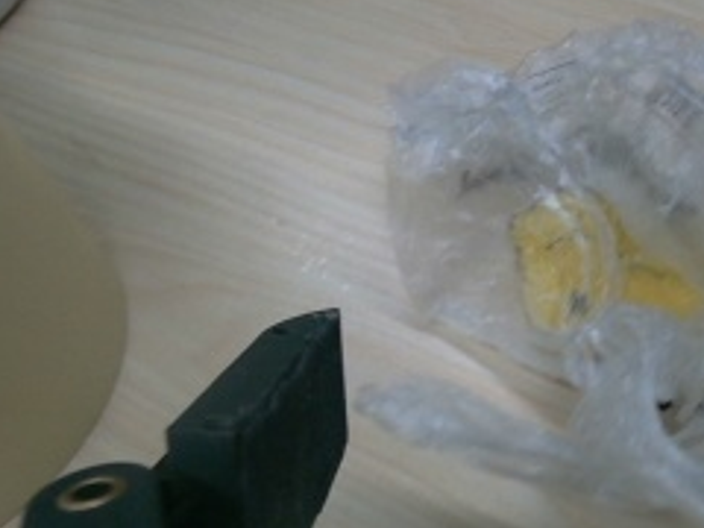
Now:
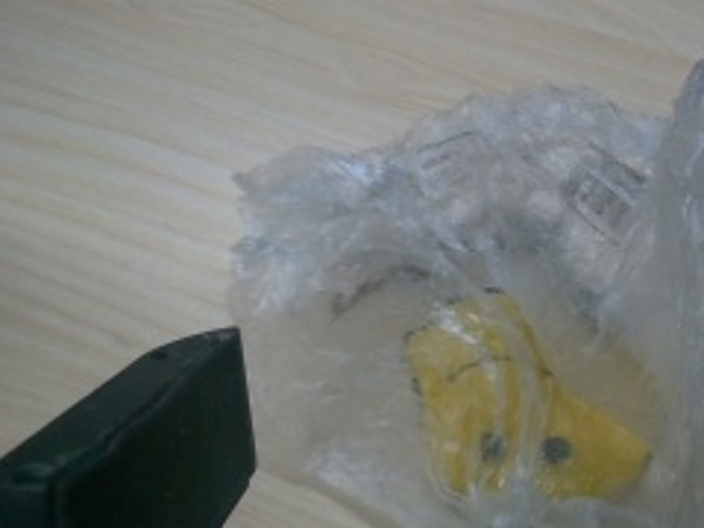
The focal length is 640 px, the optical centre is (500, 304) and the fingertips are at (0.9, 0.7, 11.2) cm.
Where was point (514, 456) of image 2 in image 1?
[597, 307]
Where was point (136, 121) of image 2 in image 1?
[287, 63]
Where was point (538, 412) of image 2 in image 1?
[617, 275]
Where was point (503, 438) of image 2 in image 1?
[588, 295]
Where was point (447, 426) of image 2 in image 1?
[545, 282]
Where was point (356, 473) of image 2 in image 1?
[470, 317]
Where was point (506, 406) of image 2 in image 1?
[592, 268]
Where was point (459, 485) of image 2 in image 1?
[553, 324]
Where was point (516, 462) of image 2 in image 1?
[598, 311]
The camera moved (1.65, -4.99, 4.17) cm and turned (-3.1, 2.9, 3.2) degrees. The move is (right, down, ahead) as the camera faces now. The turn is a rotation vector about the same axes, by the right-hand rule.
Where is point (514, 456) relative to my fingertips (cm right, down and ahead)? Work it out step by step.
In image 1: (597, 307)
Lens distortion: small
With the camera's turn undone = (597, 307) rotated by (3.1, -2.9, -3.2) degrees = (563, 268)
Shift in y = 268 − 456 = -188 px
Pixels from centre = 268 − 304 = -36 px
Depth = (focal length × move down − pixels from centre × move ahead) ÷ shift = (640 × (-4.99) − (-36) × 4.17) ÷ (-188) = (-3193.6 − (-150.12)) ÷ (-188) = -3043.48 ÷ (-188) = 16.2 cm
Right of the camera = (x − centre x) × depth ÷ focal length = (514 − 500) × 16.2 ÷ 640 = 0.4 cm
Down from the camera = (y − centre y) × depth ÷ focal length = (456 − 304) × 16.2 ÷ 640 = 3.8 cm
Offset = (right, down, depth) − fingertips = (0.4, 3.8, 16.2) − (0.9, 0.7, 11.2) = (-0.5, 3.1, 5.0) cm
If I closed now, would that point be between the fingertips? no
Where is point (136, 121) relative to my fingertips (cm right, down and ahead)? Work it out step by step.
In image 1: (287, 63)
Lens distortion: small
With the camera's turn undone = (287, 63) rotated by (3.1, -2.9, -3.2) degrees = (230, 31)
Shift in x = 230 − 136 = 94 px
Pixels from centre = 230 − 500 = -270 px
Depth = (focal length × move right − pixels from centre × move ahead) ÷ shift = (640 × 1.65 − (-270) × 4.17) ÷ 94 = (1056 − (-1125.9)) ÷ 94 = 2181.9 ÷ 94 = 23.2 cm
Right of the camera ≈ -13.3 cm
Down from the camera ≈ -6.7 cm
Offset = (right, down, depth) − fingertips = (-13.3, -6.7, 23.2) − (0.9, 0.7, 11.2) = (-14.2, -7.4, 12.0) cm
If I closed now, would that point be between the fingertips? no
